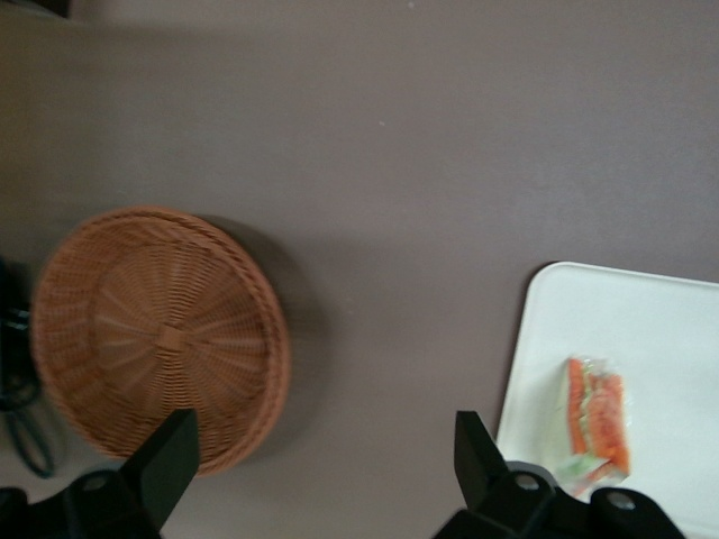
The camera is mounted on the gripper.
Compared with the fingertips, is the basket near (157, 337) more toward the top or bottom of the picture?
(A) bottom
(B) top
(B)
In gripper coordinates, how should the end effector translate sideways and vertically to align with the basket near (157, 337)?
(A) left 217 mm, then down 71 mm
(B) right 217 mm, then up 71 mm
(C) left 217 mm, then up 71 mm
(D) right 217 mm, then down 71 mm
(A)
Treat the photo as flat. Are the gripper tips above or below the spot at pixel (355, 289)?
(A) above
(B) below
(B)
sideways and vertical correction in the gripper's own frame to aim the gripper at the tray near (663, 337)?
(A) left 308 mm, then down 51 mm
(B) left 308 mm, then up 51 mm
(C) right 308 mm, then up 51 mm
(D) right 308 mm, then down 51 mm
(D)
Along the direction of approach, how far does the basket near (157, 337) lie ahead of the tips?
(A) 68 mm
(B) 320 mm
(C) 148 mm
(B)
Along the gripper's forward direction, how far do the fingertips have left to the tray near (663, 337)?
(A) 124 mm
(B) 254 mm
(B)
